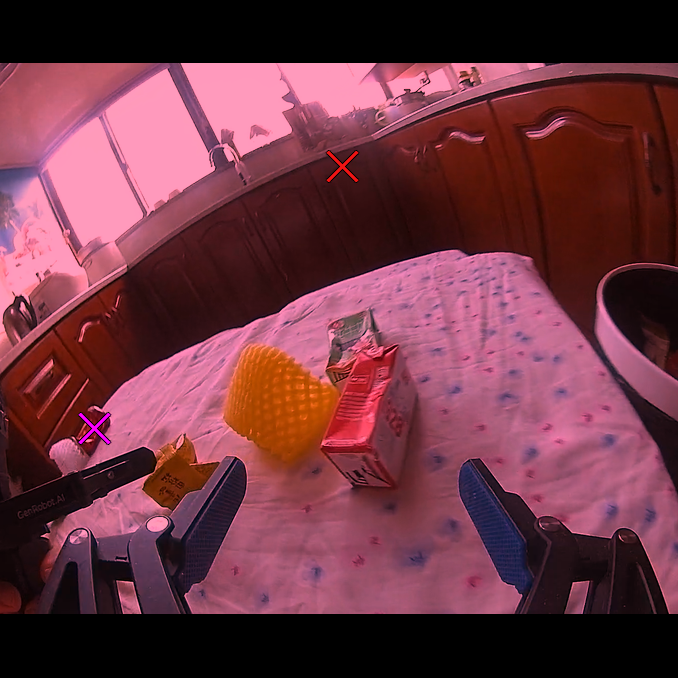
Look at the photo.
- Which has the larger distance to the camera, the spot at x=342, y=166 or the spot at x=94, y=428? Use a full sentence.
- Between the spot at x=342, y=166 and the spot at x=94, y=428, the more distant from the lens is the spot at x=342, y=166.
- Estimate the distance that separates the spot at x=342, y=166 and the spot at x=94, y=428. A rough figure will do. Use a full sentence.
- Measured point to point, the spot at x=342, y=166 and the spot at x=94, y=428 are 145 centimetres apart.
